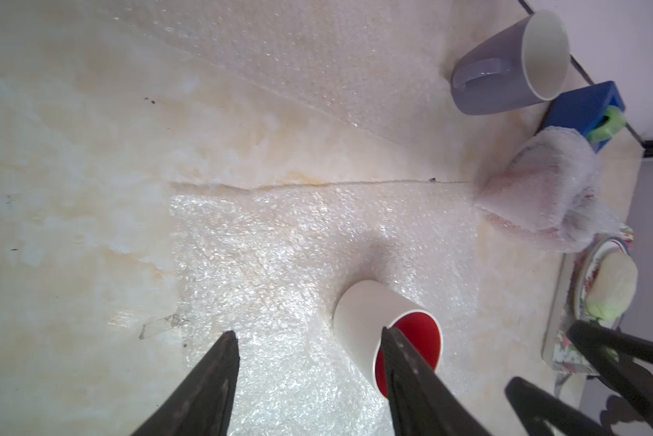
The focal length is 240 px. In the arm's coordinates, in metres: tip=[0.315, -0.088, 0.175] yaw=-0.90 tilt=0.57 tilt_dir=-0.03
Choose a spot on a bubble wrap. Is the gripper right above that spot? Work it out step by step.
Bubble wrap: at (274, 249)
Going straight down, the gripper lands at: (244, 259)
Error right in the image ~ 0.030 m
Error up in the image ~ 0.008 m
Image right, in the arm's axes = (cos(yaw), sin(yaw)) = (cos(-0.90), sin(-0.90)) = (0.622, -0.783)
Image up, in the arm's axes = (-sin(yaw), cos(yaw)) = (0.783, 0.622)
Move = error right * image right + error up * image up = 0.030 * (0.622, -0.783) + 0.008 * (0.783, 0.622) = (0.025, -0.019) m
Target = tip + move = (0.315, -0.088) + (0.025, -0.019) = (0.340, -0.107) m
Length of the move = sqrt(0.025**2 + (-0.019)**2) = 0.031 m
Lined up (within 0.02 m)? 0.031 >= 0.02, so no
